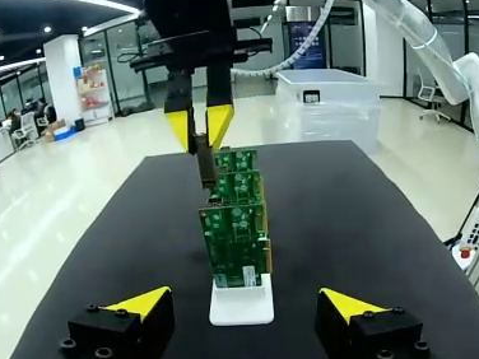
Operator: With fingers that open to 37 millimeters, is the module too wide for the gripper to close around it? (Y/N)
Robot: Y
Operator: If the robot picked up the module and carried it over to the white stand at (242, 306), would it move up or down in the image?
Robot: down
